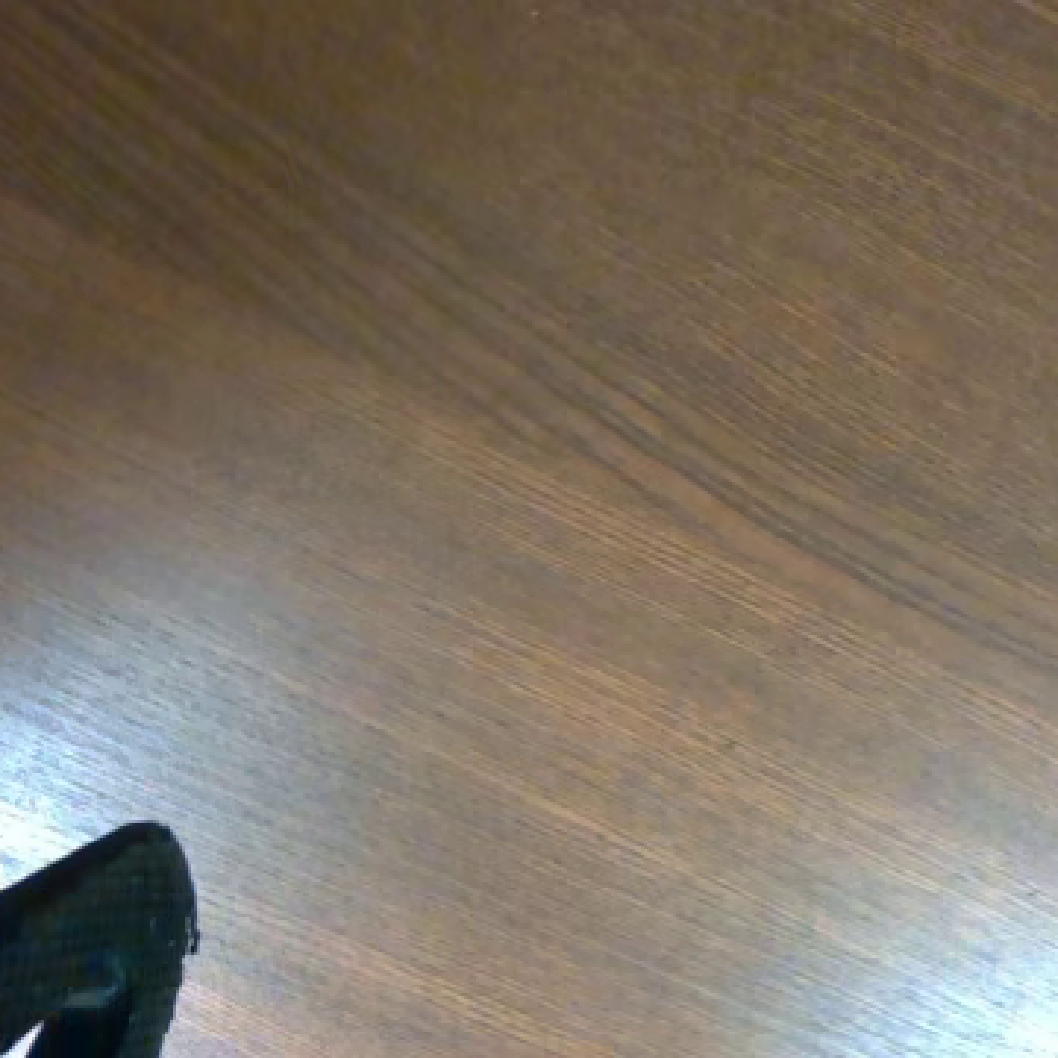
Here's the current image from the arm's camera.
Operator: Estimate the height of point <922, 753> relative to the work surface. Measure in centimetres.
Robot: 0.0 cm
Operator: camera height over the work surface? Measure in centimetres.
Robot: 28.1 cm
